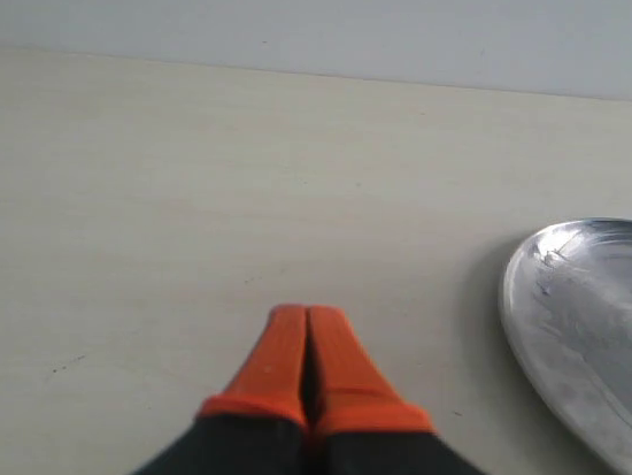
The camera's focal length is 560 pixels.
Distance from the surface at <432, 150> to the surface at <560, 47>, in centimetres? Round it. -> 23 centimeters
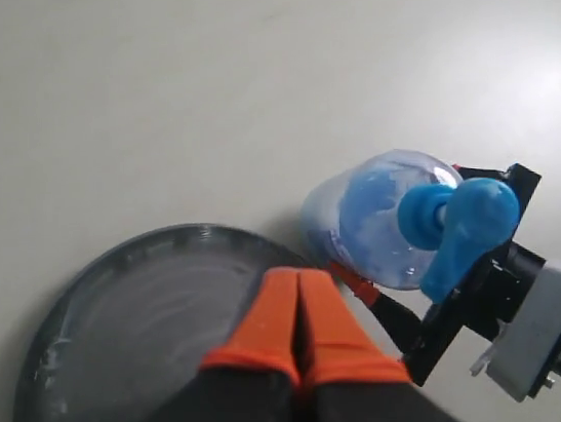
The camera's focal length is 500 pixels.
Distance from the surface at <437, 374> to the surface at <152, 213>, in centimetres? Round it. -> 29 centimeters
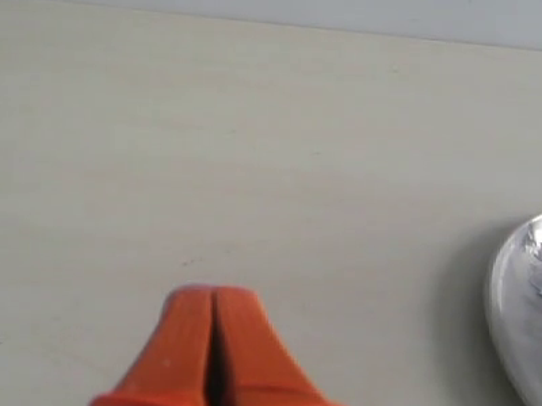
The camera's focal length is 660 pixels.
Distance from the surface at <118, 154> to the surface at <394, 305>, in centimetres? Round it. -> 21 centimeters
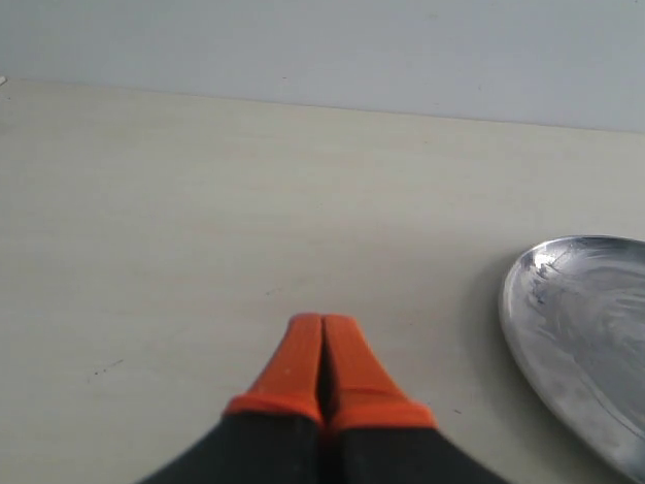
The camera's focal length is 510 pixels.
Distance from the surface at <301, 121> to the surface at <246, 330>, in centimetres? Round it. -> 35 centimeters
